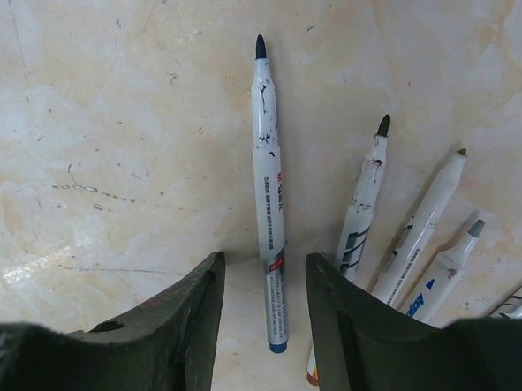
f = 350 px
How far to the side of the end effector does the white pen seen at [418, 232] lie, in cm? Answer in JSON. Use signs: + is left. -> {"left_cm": -5.9}
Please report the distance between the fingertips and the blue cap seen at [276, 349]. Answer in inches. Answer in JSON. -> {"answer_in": 1.9}
